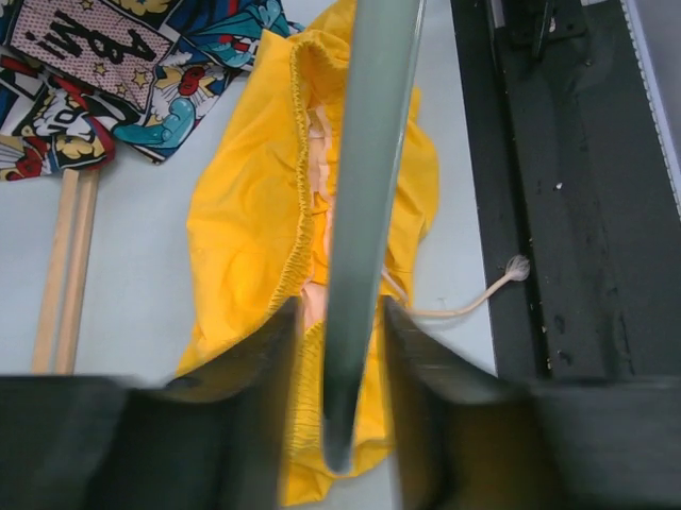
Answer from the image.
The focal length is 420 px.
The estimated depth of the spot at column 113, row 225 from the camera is 47.5 centimetres.
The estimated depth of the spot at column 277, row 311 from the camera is 12.6 centimetres.
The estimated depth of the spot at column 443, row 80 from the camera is 43.0 centimetres.
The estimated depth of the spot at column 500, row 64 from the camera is 41.8 centimetres.
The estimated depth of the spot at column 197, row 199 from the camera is 38.2 centimetres.
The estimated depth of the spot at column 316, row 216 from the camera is 37.5 centimetres.
